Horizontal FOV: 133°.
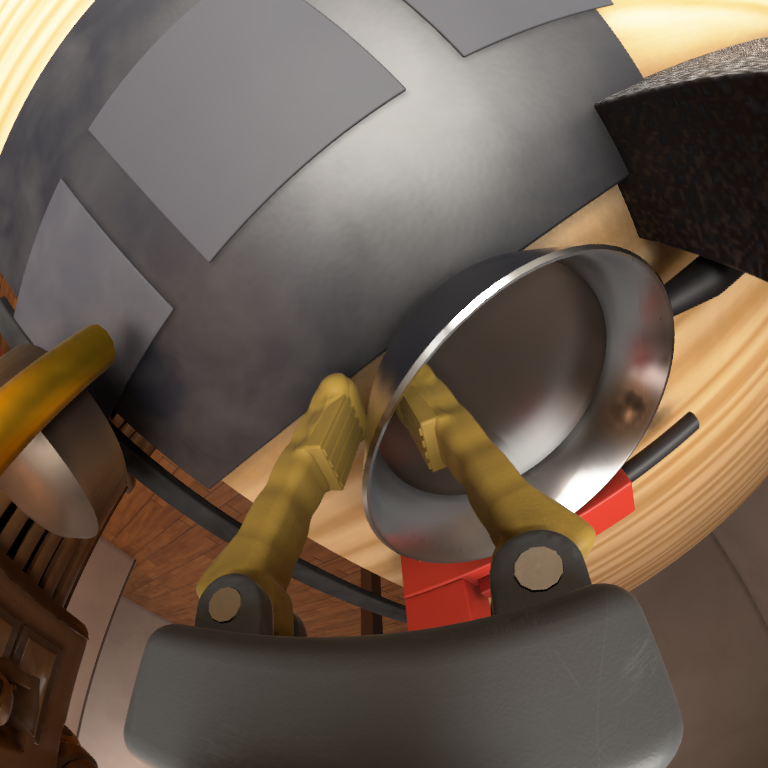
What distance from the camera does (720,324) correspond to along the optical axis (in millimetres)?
161

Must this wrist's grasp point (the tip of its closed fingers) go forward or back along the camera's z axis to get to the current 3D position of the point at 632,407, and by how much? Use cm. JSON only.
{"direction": "forward", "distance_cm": 2.3}

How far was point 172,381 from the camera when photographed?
0.153m

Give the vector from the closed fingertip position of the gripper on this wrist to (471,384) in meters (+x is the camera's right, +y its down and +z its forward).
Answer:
(0.043, -0.004, 0.013)

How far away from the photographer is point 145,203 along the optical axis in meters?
0.107

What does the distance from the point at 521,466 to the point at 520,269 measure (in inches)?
6.05

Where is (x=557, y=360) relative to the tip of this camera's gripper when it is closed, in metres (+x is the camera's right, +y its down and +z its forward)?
(0.094, -0.017, 0.021)

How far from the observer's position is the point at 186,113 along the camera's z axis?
0.087 m

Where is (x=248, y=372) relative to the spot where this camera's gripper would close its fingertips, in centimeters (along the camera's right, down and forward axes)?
(-6.4, -1.0, 1.7)

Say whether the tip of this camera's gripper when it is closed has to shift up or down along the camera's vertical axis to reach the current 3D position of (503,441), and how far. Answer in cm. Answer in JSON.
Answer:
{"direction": "down", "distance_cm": 2.8}

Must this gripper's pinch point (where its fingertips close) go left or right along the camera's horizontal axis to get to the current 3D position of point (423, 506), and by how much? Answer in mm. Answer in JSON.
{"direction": "right", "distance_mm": 25}

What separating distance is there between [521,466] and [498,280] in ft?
0.504

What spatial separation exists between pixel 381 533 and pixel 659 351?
16.4 centimetres

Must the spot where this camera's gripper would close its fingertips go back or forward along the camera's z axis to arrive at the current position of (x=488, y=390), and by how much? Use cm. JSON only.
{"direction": "forward", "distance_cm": 1.8}

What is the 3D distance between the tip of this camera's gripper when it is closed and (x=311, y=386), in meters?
0.040

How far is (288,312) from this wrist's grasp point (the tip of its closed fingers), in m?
0.053

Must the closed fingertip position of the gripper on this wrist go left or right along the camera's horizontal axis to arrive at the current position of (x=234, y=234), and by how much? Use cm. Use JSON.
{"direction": "left", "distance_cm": 6.0}

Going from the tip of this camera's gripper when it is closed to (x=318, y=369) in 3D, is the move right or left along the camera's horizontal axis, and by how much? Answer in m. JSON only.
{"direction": "left", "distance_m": 0.028}

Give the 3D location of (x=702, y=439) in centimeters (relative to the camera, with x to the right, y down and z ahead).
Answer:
(33.0, 5.8, 22.5)

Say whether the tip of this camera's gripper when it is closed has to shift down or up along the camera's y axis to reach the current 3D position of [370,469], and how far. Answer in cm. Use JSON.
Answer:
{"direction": "down", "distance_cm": 2.3}
